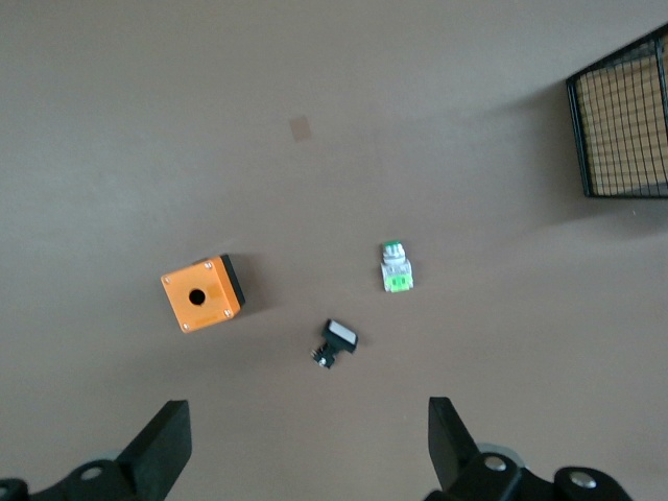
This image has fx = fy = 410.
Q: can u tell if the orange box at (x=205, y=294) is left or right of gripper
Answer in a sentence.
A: From the hand's current position, the orange box is to the left.
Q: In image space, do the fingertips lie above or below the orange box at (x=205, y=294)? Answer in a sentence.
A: In the image, the fingertips are below the orange box at (x=205, y=294).
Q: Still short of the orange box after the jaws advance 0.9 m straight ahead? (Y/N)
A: N.
